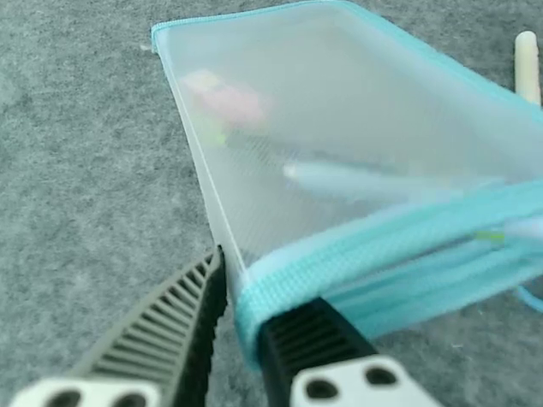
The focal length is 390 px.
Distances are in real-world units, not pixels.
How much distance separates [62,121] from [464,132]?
0.212 m

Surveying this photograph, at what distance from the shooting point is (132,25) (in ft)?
0.793

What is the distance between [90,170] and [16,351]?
0.295 ft

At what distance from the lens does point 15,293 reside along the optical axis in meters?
0.177

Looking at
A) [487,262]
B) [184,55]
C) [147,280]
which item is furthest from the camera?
[184,55]

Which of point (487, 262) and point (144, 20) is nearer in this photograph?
point (487, 262)

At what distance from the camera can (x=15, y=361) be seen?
165 mm

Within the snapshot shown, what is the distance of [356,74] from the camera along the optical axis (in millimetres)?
216

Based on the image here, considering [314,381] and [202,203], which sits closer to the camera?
[314,381]

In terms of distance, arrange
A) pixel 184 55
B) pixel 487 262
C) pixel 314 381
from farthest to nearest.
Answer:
pixel 184 55, pixel 487 262, pixel 314 381

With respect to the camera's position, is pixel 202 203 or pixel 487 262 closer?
pixel 487 262

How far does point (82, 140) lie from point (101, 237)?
5.8cm

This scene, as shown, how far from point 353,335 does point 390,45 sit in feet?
0.628

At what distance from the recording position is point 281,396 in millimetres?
80

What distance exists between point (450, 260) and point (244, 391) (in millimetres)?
96

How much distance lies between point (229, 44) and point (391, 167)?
0.404 feet

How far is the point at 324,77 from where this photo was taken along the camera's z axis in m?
0.215

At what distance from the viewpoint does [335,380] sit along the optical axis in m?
0.072

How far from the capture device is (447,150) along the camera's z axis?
7.39 inches

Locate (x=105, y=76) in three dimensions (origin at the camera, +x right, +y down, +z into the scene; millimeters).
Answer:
(-96, -74, 225)

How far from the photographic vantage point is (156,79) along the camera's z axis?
0.729 feet

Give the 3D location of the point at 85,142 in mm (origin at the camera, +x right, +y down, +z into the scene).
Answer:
(-100, -33, 207)

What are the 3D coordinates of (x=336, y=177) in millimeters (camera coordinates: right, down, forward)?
(30, -12, 182)
